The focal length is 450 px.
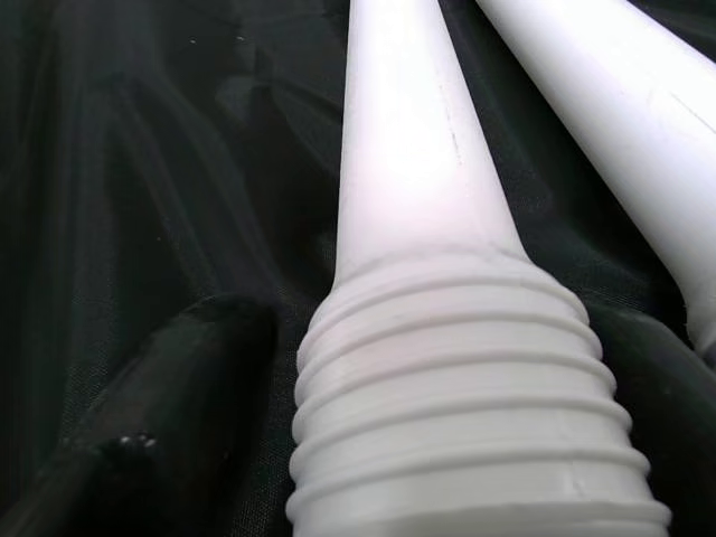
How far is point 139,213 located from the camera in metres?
0.12

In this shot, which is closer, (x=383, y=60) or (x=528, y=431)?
(x=528, y=431)

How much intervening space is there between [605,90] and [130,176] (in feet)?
0.43

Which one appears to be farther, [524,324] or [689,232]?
[689,232]

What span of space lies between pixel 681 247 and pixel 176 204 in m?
0.12

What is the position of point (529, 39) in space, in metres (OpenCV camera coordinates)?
(0.053, -0.067, 0.136)

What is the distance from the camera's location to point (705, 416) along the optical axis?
6.0cm

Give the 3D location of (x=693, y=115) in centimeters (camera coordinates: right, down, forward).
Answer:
(7.3, -3.1, 9.6)

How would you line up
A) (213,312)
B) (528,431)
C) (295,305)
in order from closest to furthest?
(528,431) → (213,312) → (295,305)

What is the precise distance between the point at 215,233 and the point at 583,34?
114mm

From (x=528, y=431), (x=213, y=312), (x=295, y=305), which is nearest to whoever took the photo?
(x=528, y=431)

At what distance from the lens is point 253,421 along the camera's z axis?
0.08m

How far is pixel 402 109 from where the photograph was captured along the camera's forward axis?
0.10m

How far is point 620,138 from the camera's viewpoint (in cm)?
10.6

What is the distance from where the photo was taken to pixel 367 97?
0.339ft

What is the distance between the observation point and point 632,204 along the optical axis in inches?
4.07

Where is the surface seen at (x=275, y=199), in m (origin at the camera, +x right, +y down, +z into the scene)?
(-0.022, -0.017, 0.126)

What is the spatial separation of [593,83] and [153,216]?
0.12 meters

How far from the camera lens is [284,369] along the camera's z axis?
3.68 inches

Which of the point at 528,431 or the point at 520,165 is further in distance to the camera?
the point at 520,165

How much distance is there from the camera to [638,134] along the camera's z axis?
10.2cm

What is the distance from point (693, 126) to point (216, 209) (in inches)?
4.52

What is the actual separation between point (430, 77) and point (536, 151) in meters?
0.05
